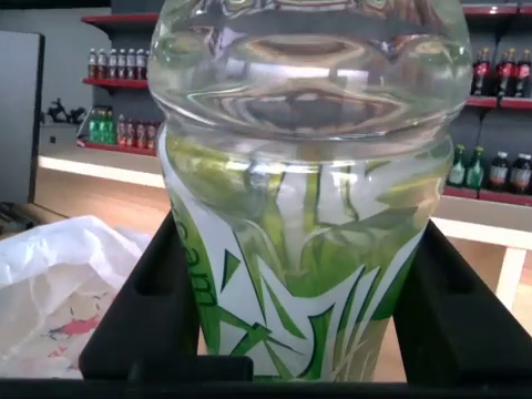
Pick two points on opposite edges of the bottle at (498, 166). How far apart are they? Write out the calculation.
Physical size ~ 17.3 cm
Edge pixels: (497, 191), (500, 152)
Size in pixels = sqrt((500 - 497)**2 + (191 - 152)**2) = 39 px
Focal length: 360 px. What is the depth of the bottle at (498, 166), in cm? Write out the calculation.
Depth = focal length * physical size / size in pixels = 360 * 17.3 / 39 = 159.7 cm
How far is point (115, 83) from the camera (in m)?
1.951
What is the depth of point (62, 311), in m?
0.474
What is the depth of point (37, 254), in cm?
39.2
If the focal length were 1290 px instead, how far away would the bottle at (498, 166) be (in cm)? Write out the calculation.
Depth = focal length * physical size / size in pixels = 1290 * 17.3 / 39 = 572.2 cm
